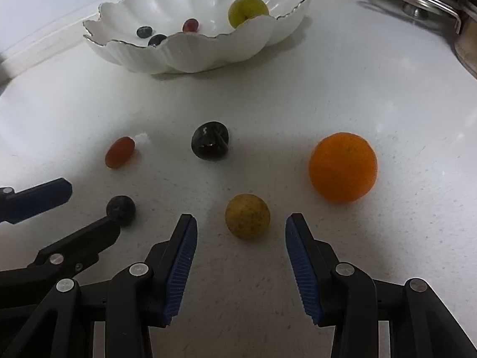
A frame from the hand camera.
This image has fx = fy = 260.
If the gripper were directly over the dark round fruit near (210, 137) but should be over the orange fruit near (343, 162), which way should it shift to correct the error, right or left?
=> right
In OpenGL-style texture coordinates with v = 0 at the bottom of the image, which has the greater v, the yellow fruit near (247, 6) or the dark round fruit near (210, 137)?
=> the yellow fruit
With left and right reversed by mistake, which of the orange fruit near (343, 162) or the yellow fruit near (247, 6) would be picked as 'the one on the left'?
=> the orange fruit
